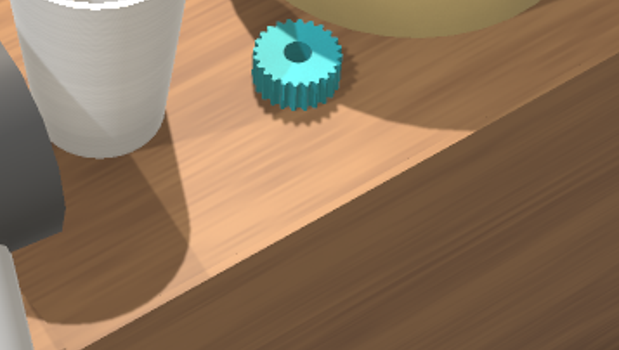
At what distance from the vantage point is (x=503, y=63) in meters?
1.132

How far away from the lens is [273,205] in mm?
1077

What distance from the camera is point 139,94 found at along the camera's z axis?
1.058 meters

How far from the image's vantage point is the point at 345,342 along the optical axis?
1166 mm
